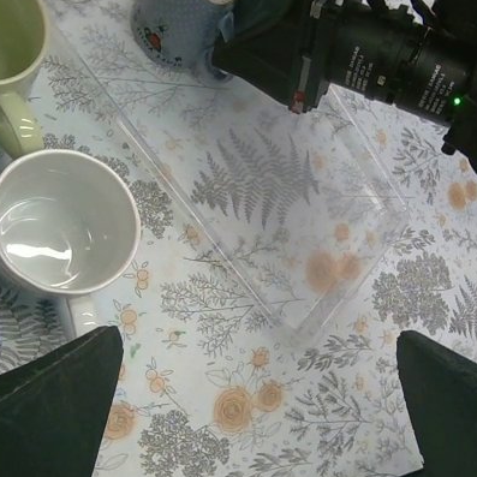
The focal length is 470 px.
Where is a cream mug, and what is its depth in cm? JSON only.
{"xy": [61, 221], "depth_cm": 35.6}
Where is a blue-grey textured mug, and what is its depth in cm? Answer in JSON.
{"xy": [177, 23], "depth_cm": 38.4}
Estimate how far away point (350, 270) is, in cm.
52.6
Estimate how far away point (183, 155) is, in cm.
42.4
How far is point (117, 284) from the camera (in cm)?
38.0
